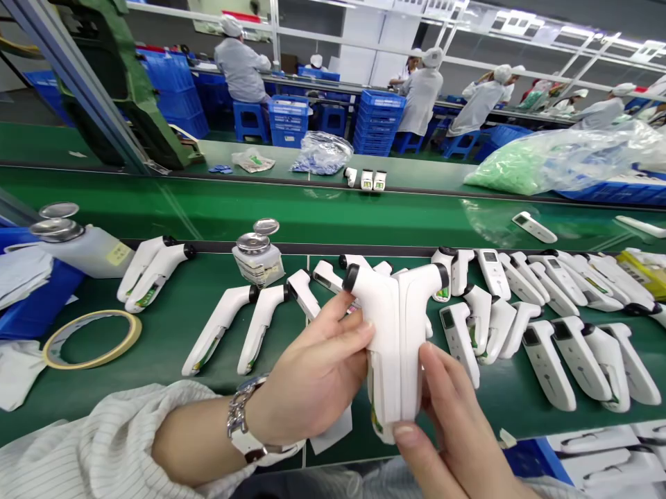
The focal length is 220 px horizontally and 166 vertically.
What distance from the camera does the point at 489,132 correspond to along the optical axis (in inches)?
129.76

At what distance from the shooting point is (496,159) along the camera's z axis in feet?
2.452

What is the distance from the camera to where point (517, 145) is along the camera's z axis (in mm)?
730

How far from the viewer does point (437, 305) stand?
375mm

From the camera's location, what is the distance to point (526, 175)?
719 mm

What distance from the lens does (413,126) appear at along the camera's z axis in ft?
8.201

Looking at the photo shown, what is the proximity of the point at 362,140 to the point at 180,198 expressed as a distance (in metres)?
2.276

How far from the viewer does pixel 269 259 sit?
0.311 m

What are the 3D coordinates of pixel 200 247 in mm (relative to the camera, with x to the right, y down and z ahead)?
(-247, -5, 413)

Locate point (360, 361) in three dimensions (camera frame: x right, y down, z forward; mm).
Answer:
(21, 113, 163)

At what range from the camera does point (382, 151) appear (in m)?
2.581

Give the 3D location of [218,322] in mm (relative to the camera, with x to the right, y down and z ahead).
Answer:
(-149, 126, 286)

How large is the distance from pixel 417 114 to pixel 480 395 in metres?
3.157

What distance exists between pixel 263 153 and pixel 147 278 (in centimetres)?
69.1

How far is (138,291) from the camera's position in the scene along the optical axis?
12.24 inches
